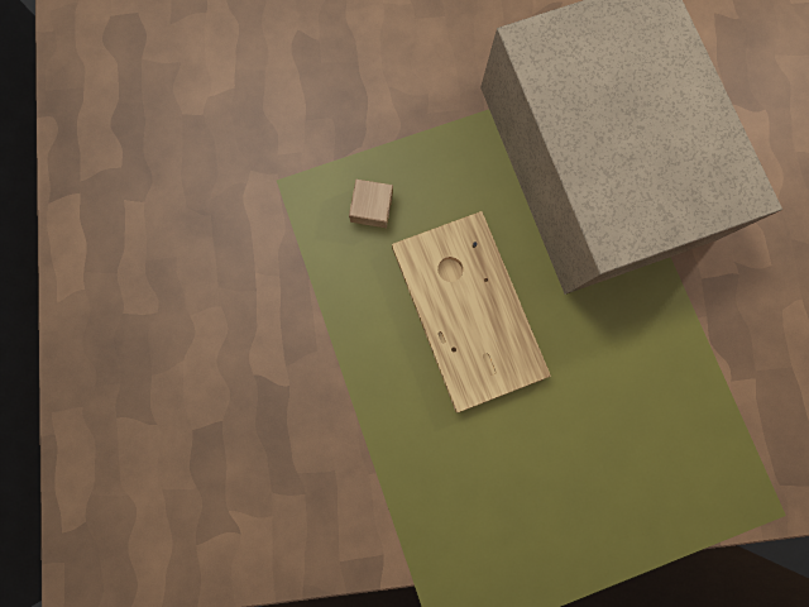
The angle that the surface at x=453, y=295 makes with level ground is 0°.
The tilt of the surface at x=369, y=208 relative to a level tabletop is 0°.
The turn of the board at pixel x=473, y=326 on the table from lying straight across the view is 69°.
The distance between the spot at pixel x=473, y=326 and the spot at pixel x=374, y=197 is 16 centimetres.
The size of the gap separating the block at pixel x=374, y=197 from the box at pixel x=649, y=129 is 13 centimetres.
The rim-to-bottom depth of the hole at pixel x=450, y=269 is 1 centimetre.
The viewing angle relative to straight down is 9°.
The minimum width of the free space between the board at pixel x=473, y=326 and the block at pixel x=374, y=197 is 2 centimetres.
